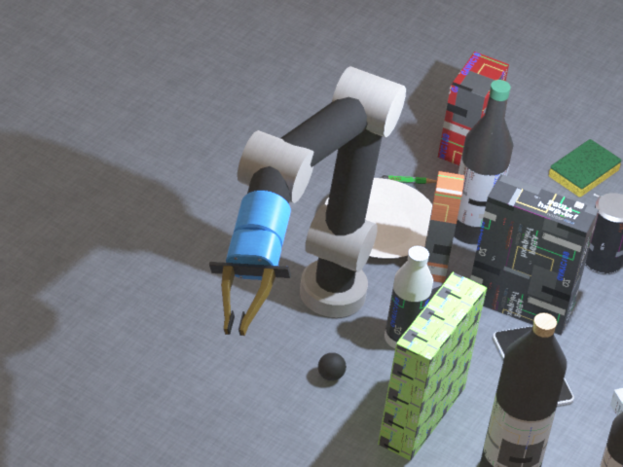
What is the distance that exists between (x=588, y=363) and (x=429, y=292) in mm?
285

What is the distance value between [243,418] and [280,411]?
0.058 metres

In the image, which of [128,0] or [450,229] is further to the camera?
[128,0]

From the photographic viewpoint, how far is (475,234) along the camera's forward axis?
3724 mm

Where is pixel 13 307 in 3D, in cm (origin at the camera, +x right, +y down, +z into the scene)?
(-45.2, 11.3, 353.6)

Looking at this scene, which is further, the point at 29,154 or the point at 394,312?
the point at 29,154

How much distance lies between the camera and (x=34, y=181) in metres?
3.743

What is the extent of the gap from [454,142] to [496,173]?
223 millimetres

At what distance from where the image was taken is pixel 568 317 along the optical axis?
3.613m

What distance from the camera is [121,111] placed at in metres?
3.887

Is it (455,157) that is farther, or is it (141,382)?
(455,157)

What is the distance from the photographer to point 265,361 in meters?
3.508

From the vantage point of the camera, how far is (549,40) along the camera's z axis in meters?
4.141

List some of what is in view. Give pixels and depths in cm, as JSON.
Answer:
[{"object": "box", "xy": [431, 366], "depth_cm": 326.5}, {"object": "can", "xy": [607, 235], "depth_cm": 366.0}]

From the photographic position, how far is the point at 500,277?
11.763 ft

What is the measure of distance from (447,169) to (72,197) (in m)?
0.624

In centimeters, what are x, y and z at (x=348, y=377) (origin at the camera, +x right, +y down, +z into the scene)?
(5.5, 21.7, 350.1)

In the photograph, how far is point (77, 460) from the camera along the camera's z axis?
10.929 feet
